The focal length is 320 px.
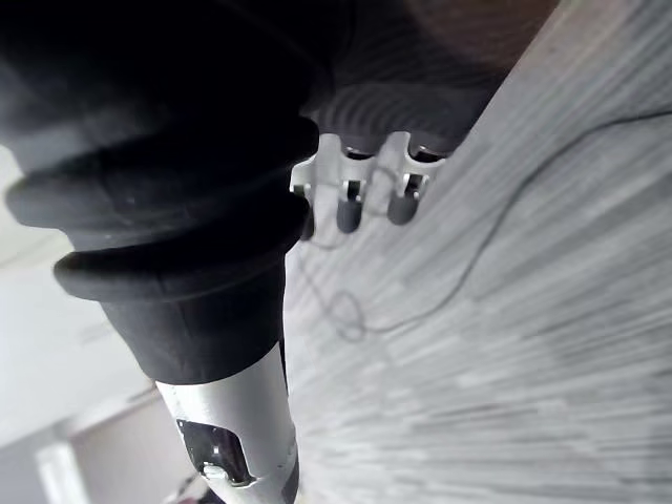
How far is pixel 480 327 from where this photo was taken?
838 millimetres

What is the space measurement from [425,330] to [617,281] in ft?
1.730

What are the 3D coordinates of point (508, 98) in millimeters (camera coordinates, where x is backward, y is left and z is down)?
(-599, -346, -316)

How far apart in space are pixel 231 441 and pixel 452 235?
80.7cm

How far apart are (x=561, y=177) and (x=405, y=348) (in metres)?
0.730

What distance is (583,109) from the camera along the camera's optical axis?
0.512 m

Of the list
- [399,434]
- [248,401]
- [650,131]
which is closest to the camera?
[248,401]

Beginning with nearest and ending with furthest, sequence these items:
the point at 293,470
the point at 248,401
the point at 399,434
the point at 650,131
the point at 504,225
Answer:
the point at 248,401, the point at 293,470, the point at 650,131, the point at 504,225, the point at 399,434

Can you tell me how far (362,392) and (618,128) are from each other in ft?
4.449

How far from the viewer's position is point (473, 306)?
836 millimetres

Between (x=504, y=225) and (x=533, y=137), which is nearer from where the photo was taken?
(x=533, y=137)

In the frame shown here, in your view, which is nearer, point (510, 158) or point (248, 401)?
point (248, 401)

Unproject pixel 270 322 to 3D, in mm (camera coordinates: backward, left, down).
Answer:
(-81, 14, 15)

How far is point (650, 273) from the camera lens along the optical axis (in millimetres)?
516

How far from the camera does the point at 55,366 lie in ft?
6.796

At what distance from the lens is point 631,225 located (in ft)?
1.685

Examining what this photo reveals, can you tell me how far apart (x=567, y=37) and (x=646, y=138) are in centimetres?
19.8

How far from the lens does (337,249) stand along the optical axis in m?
1.274

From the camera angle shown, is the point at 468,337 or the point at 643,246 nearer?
the point at 643,246

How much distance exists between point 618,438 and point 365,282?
0.772 meters

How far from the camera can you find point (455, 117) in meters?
0.069

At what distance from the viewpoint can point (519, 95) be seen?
0.583 metres

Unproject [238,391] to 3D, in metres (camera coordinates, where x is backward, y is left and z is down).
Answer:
(-0.087, 0.024, 0.035)
